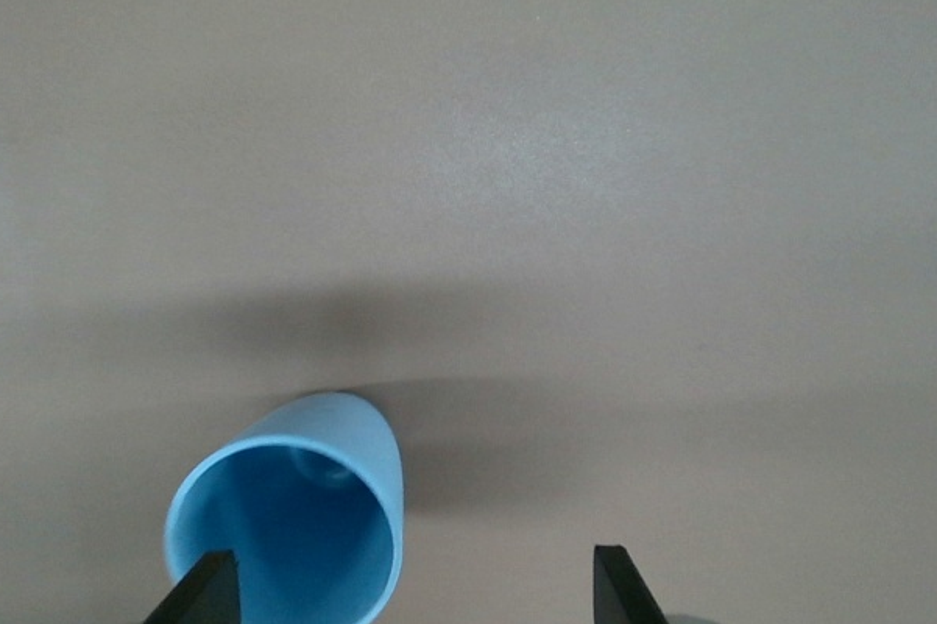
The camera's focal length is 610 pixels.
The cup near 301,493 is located 14.2 centimetres from the end effector's fingertips.
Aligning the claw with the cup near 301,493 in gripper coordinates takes 6.2 centimetres to the left and 2.9 centimetres down.
